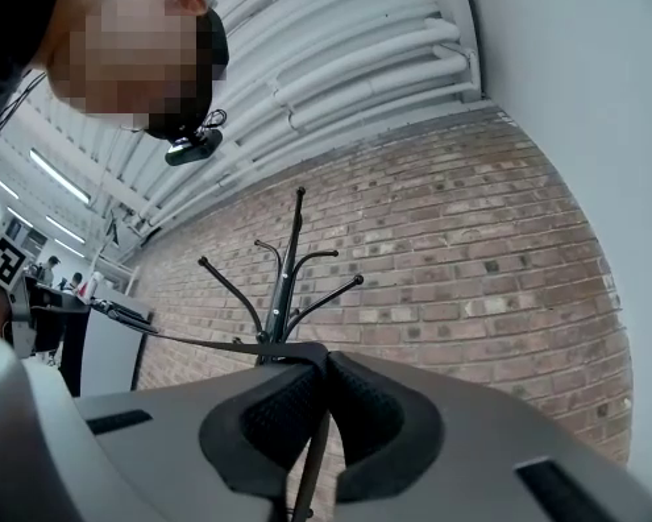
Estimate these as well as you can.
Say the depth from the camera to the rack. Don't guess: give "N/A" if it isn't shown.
Approx. 18.6 inches.
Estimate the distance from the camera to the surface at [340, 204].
Approx. 35.6 inches.
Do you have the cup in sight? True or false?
False.
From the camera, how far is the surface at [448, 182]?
Approx. 27.0 inches.
